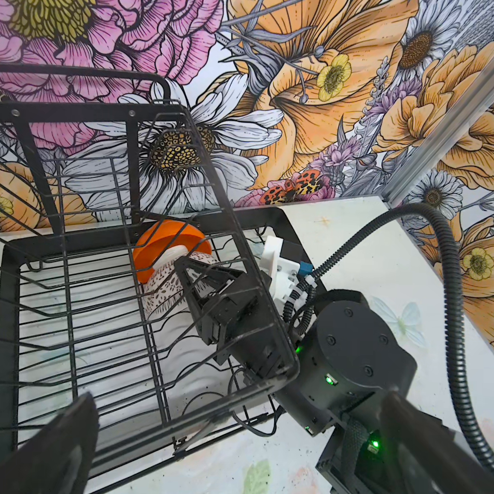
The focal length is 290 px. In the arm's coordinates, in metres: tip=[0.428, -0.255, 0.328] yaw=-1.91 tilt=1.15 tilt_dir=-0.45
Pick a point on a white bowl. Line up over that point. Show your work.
White bowl: pixel (160, 295)
Where the gripper would land: (171, 472)
Offset right in the image ≈ -0.043 m
Offset up in the image ≈ 0.169 m
Image right, in the arm's axes = (cos(yaw), sin(yaw)) = (cos(-1.91), sin(-1.91)) = (-0.333, -0.943)
Image up, in the arm's axes = (-sin(yaw), cos(yaw)) = (0.943, -0.333)
Move = offset right · image right + offset up · image up = -0.043 · (-0.333, -0.943) + 0.169 · (0.943, -0.333) = (0.174, -0.016) m
Target = tip + move = (0.428, -0.255) + (0.174, -0.016) = (0.602, -0.271) m
Distance to move = √(0.174² + (-0.016)²) = 0.175 m
Already lined up (within 0.02 m)? 0.175 ≥ 0.02, so no
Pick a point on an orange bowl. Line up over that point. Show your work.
Orange bowl: pixel (169, 237)
Where the gripper would land: (171, 472)
Offset right in the image ≈ -0.042 m
Offset up in the image ≈ 0.221 m
Image right, in the arm's axes = (cos(yaw), sin(yaw)) = (cos(-1.91), sin(-1.91)) = (-0.333, -0.943)
Image up, in the arm's axes = (-sin(yaw), cos(yaw)) = (0.943, -0.333)
Move = offset right · image right + offset up · image up = -0.042 · (-0.333, -0.943) + 0.221 · (0.943, -0.333) = (0.222, -0.034) m
Target = tip + move = (0.428, -0.255) + (0.222, -0.034) = (0.650, -0.289) m
Distance to move = √(0.222² + (-0.034)²) = 0.225 m
Already lined up (within 0.02 m)? 0.225 ≥ 0.02, so no
